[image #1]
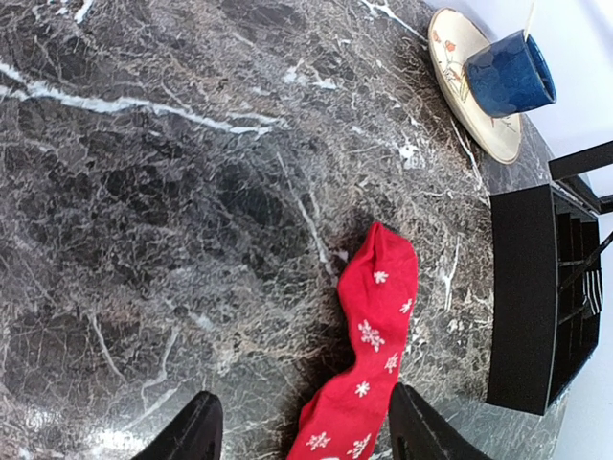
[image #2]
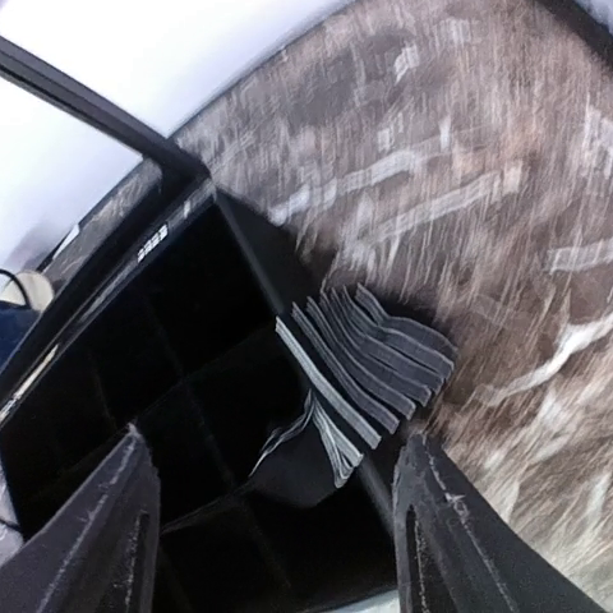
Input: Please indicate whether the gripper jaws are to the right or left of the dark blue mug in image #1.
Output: Left.
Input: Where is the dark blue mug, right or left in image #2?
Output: Left.
